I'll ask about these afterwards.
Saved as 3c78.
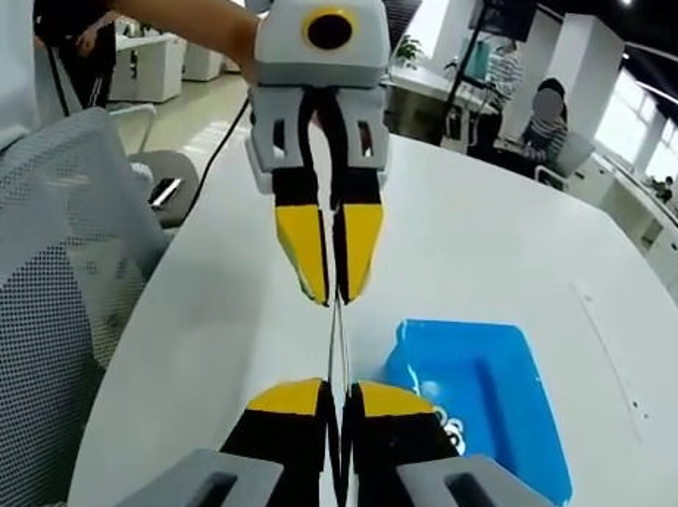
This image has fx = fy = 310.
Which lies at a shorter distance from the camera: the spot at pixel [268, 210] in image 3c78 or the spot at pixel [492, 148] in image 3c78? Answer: The spot at pixel [268, 210] in image 3c78.
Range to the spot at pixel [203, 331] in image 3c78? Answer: 0.231 meters.
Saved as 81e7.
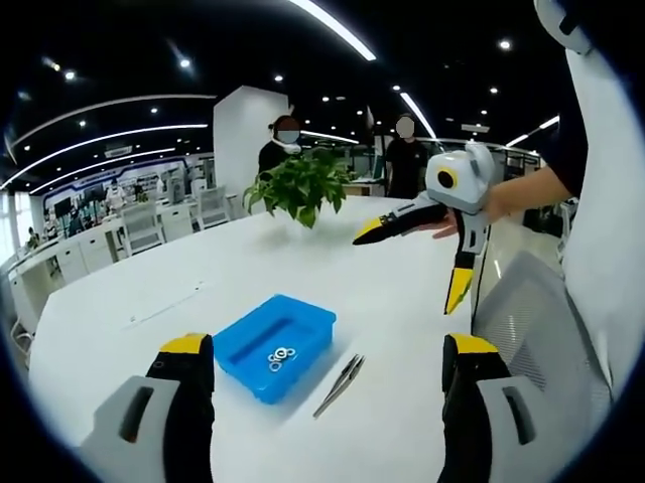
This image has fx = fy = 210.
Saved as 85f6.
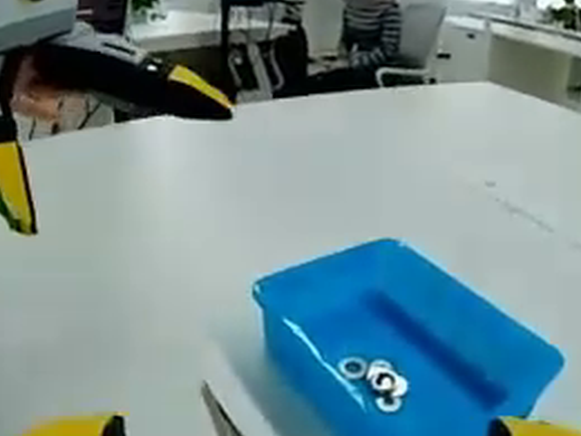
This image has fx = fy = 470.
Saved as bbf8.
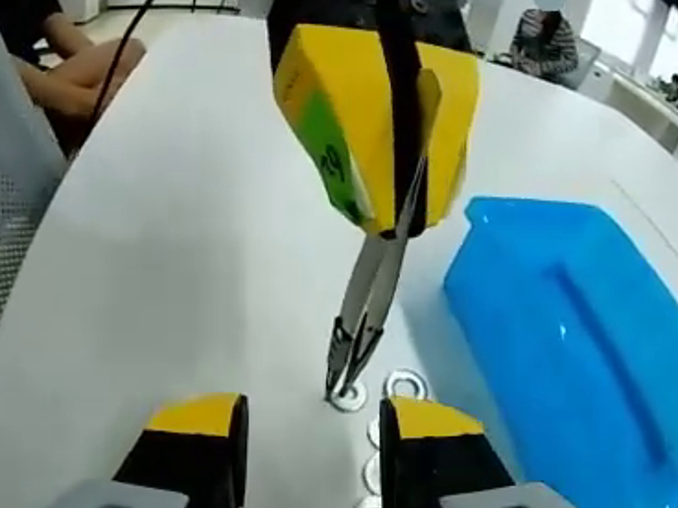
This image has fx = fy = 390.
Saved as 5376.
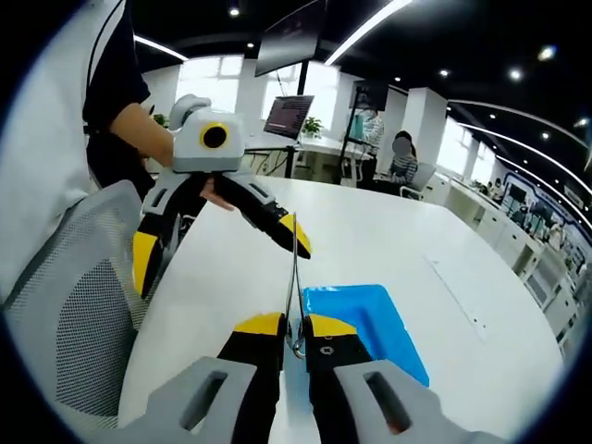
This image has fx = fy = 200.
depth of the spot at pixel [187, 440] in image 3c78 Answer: 0.163 meters.
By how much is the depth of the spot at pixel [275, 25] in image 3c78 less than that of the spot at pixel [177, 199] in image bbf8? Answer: 0.081 meters.
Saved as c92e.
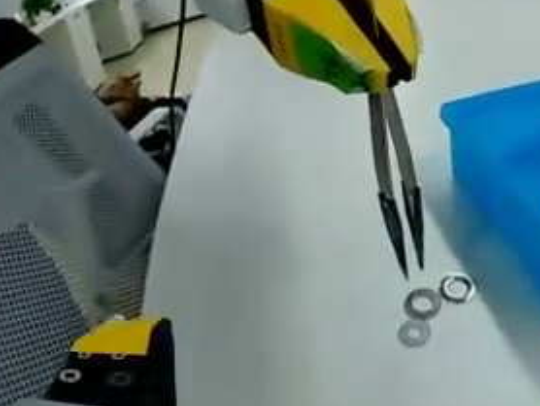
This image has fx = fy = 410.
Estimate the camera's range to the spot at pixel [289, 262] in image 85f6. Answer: 0.418 meters.
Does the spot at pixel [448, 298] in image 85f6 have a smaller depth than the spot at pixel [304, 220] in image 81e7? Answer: Yes.
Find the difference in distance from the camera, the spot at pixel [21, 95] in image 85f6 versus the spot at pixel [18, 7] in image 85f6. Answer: 0.062 meters.
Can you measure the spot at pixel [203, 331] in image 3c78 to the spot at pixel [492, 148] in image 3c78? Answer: 2.306 meters.
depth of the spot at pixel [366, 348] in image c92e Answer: 0.186 meters.
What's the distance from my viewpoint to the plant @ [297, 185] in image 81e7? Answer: 0.659 meters.
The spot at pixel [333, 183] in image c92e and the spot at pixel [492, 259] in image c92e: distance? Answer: 0.128 meters.
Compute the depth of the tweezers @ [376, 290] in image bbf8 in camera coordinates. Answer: 0.101 meters.
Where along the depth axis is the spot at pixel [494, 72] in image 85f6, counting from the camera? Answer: 2.965 meters.
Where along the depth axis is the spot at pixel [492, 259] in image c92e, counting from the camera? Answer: 0.200 meters.
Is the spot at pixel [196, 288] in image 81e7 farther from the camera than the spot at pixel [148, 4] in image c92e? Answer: No.
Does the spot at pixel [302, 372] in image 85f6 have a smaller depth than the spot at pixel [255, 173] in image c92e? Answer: Yes.
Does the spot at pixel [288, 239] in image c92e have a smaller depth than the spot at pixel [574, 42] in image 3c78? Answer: Yes.
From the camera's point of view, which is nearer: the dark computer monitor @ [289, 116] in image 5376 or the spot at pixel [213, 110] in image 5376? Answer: The spot at pixel [213, 110] in image 5376.
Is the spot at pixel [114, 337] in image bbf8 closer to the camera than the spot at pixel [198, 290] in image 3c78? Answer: Yes.
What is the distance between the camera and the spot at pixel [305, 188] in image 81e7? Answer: 0.643 meters.
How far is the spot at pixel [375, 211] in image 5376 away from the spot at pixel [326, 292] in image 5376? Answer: 0.472 meters.
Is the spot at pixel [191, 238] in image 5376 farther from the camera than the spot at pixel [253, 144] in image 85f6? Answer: No.
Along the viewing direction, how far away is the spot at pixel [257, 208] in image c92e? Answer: 0.293 meters.
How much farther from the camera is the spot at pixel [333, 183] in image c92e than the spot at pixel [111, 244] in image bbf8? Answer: 0.120 meters.
